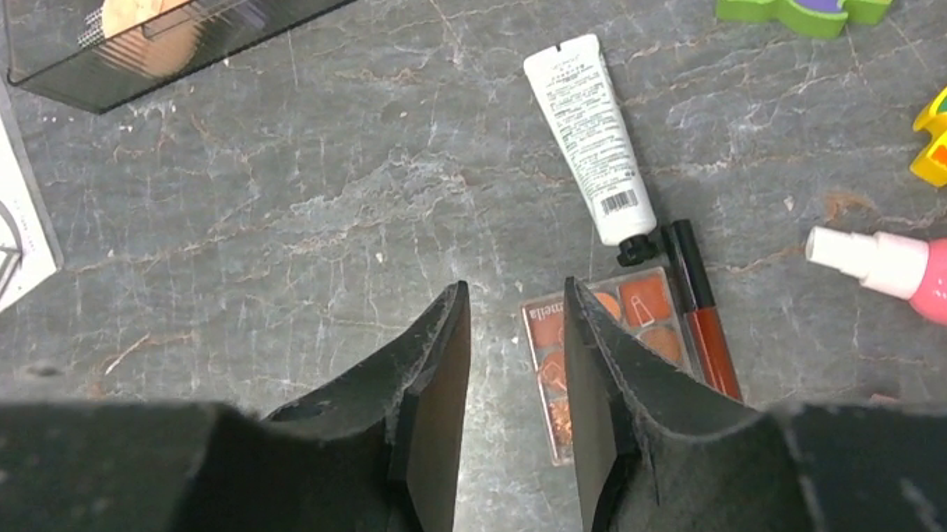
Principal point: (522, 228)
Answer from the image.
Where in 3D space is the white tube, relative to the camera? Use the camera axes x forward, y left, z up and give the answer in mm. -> [286, -22, 72]
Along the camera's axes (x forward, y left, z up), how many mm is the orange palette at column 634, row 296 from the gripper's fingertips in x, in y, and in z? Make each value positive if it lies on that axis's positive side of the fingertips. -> [106, -49, -12]
